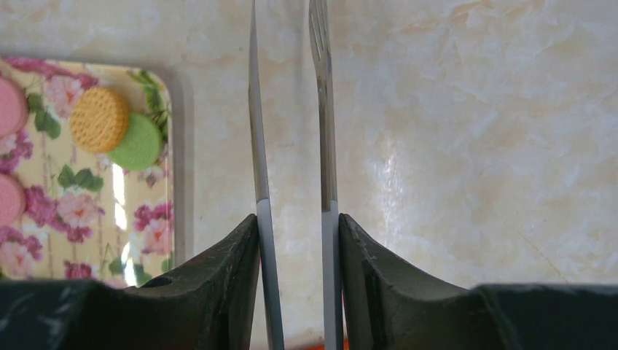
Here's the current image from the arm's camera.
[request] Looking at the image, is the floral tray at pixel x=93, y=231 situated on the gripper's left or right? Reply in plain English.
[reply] To grasp the floral tray, the jaws have to slide left.
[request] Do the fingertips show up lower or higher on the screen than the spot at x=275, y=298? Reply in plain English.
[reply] The fingertips are higher in the photo.
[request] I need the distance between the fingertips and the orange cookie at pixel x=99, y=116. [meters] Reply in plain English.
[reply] Distance from the fingertips to the orange cookie at pixel x=99, y=116: 0.177 metres.
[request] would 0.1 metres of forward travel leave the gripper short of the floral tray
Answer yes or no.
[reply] no
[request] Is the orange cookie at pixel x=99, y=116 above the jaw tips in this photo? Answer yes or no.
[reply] Yes.
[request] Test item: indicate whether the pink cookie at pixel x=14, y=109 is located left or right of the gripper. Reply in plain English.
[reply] Horizontally, the pink cookie at pixel x=14, y=109 is offset from the gripper to the left.
